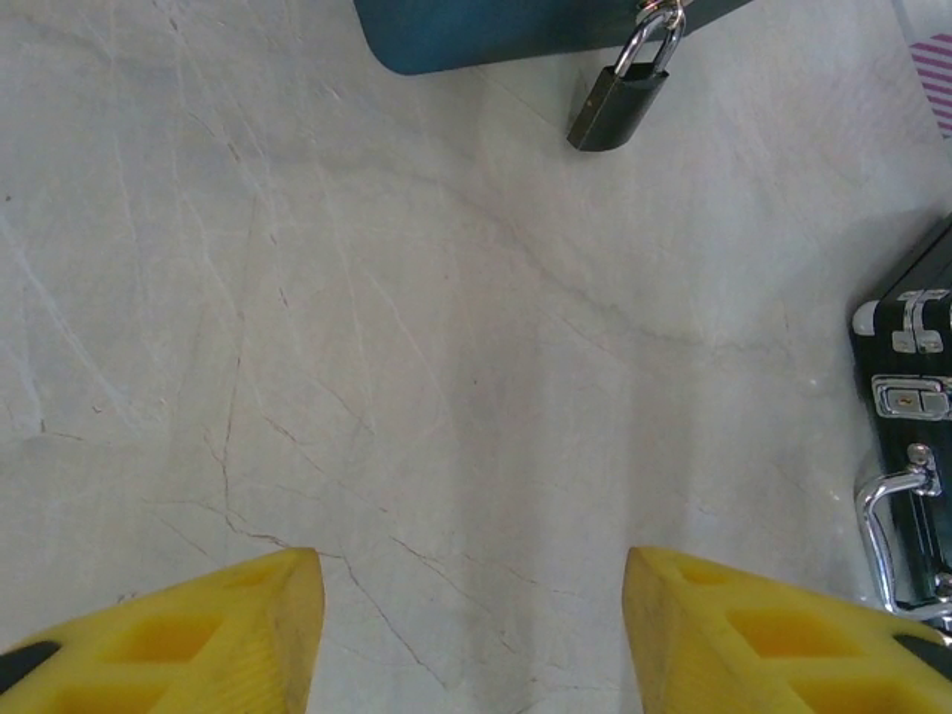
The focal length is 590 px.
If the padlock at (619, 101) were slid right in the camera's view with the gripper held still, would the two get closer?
no
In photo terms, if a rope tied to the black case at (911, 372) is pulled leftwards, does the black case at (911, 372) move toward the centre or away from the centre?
toward the centre
